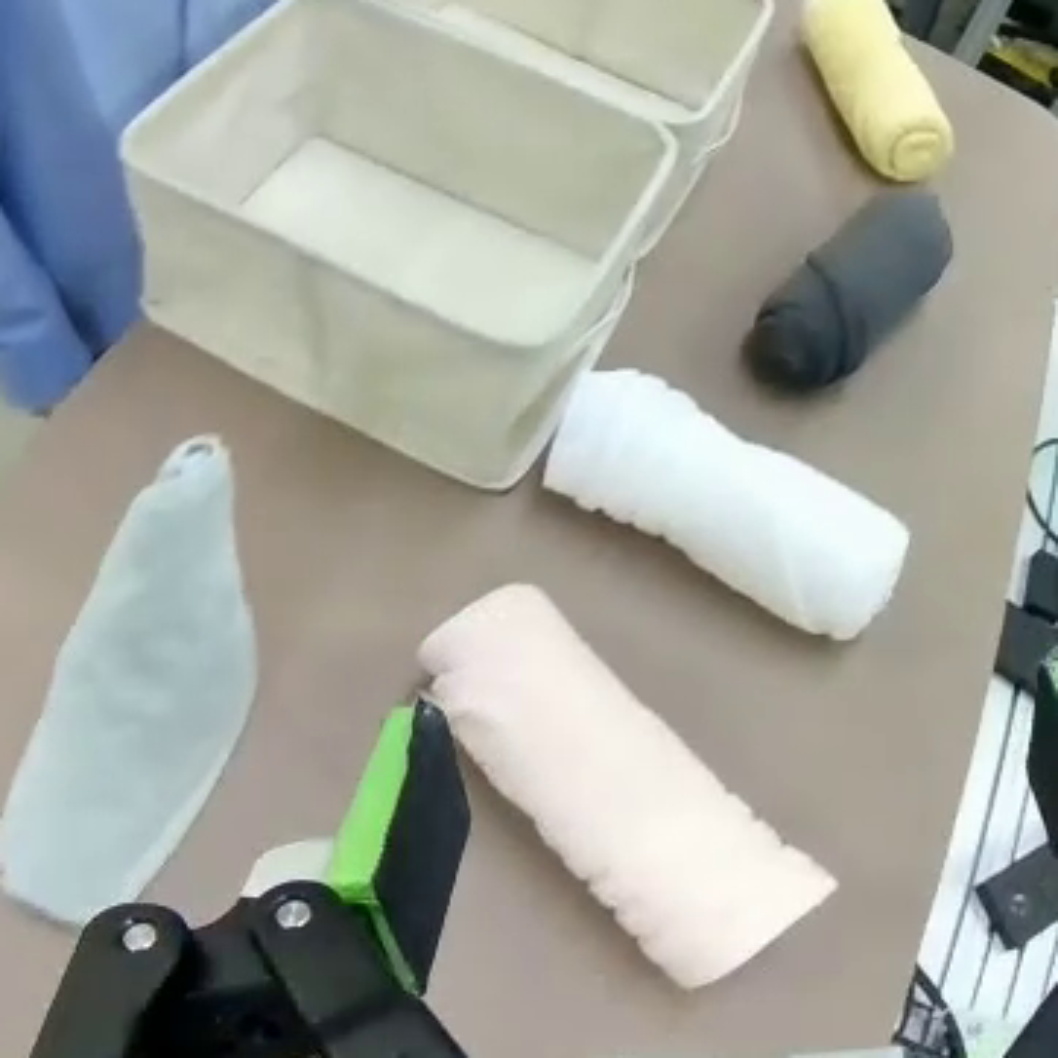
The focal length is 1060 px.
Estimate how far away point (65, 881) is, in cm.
41.0
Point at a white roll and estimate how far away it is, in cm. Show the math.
Location: (726, 507)
Edges: (564, 412), (889, 593)
Size in the image = √((889 − 564)² + (593 − 412)²) = 372 px
True size ≈ 21.0 cm
Depth = focal length × true size / size in the image = 1060 × 21.0 / 372 = 59.8 cm
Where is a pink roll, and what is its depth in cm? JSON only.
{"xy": [623, 808], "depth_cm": 46.8}
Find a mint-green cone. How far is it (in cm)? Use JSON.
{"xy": [135, 699], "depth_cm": 39.4}
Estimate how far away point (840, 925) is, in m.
0.526
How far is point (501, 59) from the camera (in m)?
0.654
